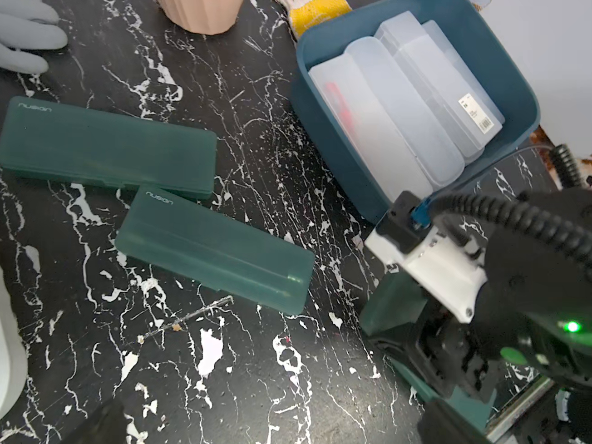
Exercise: find the lateral displacement from the fingertips to the green case at pixel (60,142).
=> left 20.5 centimeters
Tell me the along-axis distance from the gripper's tips to the green case at pixel (60,142).
=> around 23.8 centimeters
What vertical offset, in the gripper frame, lies between the green case at pixel (60,142) and the gripper's approach axis?
=> up 3.7 centimeters
